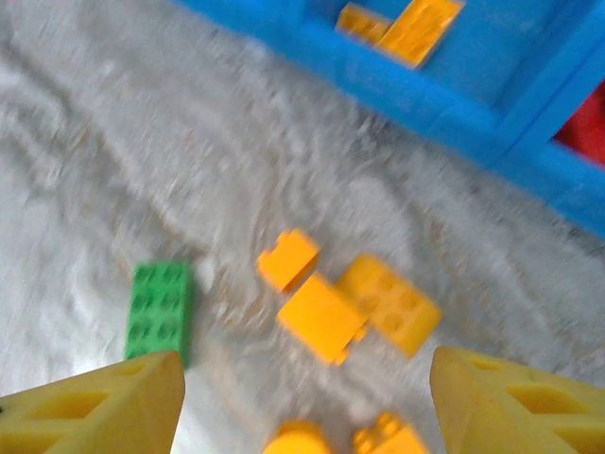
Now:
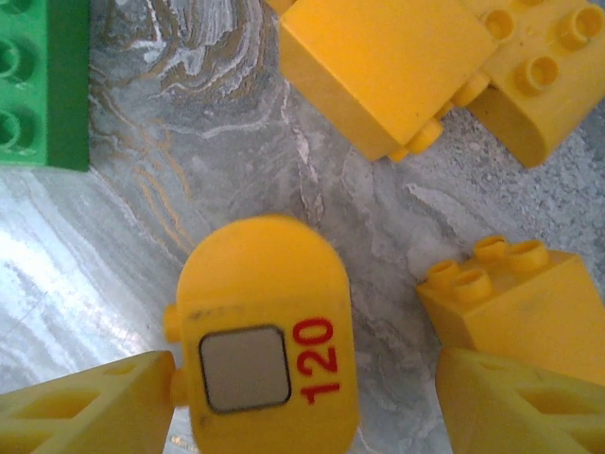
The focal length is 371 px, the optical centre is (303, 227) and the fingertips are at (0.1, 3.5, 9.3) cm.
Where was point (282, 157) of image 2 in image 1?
[282, 359]
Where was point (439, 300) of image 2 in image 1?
[355, 448]
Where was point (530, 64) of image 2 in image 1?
[389, 318]
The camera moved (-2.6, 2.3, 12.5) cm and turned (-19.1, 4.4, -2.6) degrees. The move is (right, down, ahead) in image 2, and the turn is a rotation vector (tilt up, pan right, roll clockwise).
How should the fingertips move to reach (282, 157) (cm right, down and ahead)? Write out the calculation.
Match in image 1: (282, 359)
Lens distortion: small
With the camera's turn undone = (282, 359) rotated by (19.1, -4.4, 2.6) degrees = (252, 229)
Shift in y = 229 - 157 = 72 px
Pixels from centre = 229 - 227 = 2 px
Depth = (focal length * move down - pixels from centre * move ahead) / shift = (371 * 2.3 - 2 * 12.5) / 72 = (853.3 - 25) / 72 = 828.3 / 72 = 11.5 cm
Right of the camera = (x - centre x) * depth / focal length = (282 - 303) * 11.5 / 371 = -0.7 cm
Down from the camera = (y - centre y) * depth / focal length = (157 - 227) * 11.5 / 371 = -2.2 cm
From the fingertips = (right, down, depth) - fingertips = (-0.7, -2.2, 11.5) - (0.1, 3.5, 9.3) = (-0.8, -5.7, 2.2) cm
If I closed now, would that point be between the fingertips? no
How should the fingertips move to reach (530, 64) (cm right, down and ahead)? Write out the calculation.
Match in image 1: (389, 318)
Lens distortion: small
With the camera's turn undone = (389, 318) rotated by (19.1, -4.4, 2.6) degrees = (356, 195)
Shift in x = 356 - 530 = -174 px
Pixels from centre = 356 - 303 = 53 px
Depth = (focal length * move right - pixels from centre * move ahead) / shift = (371 * (-2.6) - 53 * 12.5) / (-174) = (-964.6 - 662.5) / (-174) = -1627.1 / (-174) = 9.4 cm
Right of the camera = (x - centre x) * depth / focal length = (530 - 303) * 9.4 / 371 = 5.8 cm
Down from the camera = (y - centre y) * depth / focal length = (64 - 227) * 9.4 / 371 = -4.1 cm
From the fingertips = (right, down, depth) - fingertips = (5.8, -4.1, 9.4) - (0.1, 3.5, 9.3) = (5.7, -7.6, 0.1) cm
If I closed now, would that point be between the fingertips? no
